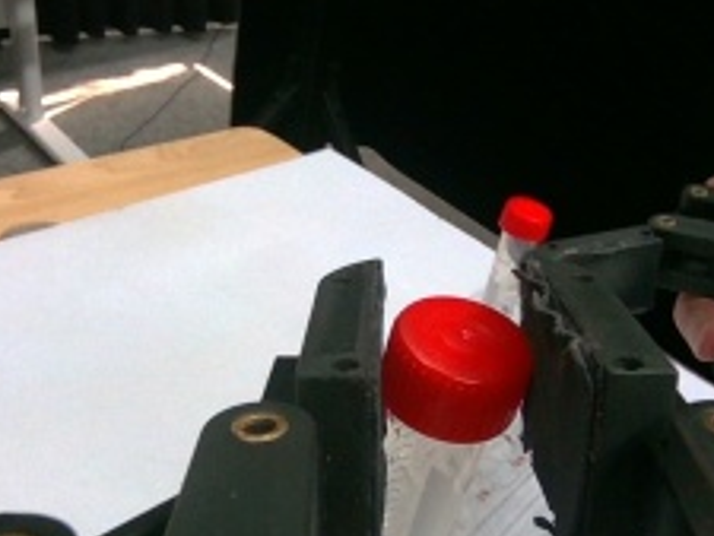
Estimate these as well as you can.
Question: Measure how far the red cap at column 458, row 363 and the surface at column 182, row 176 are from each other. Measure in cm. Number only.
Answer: 50.1

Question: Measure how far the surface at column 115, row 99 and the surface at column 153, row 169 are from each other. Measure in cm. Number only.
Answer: 155.0

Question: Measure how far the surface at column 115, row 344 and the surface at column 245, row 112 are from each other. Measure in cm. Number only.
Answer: 128.5

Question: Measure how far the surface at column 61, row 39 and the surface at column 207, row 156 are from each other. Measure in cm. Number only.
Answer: 186.9

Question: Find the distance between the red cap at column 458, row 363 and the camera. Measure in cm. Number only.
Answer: 8.7

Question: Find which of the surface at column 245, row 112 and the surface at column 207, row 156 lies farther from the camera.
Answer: surface at column 245, row 112

